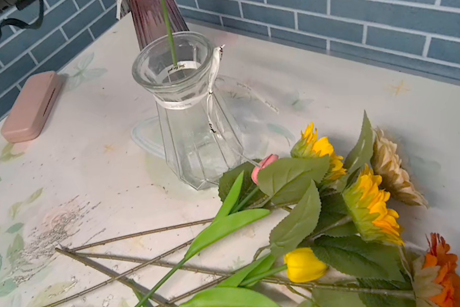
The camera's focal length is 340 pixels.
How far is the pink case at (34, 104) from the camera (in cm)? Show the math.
True size ≈ 15.9 cm
Edges: (14, 142), (52, 71)
Size in pixels = sqrt((52 - 14)^2 + (142 - 71)^2) = 81 px
Depth = focal length * true size / size in pixels = 340 * 15.9 / 81 = 66.7 cm
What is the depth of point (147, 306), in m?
0.404
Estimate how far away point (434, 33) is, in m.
0.492
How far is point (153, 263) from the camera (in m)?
0.429
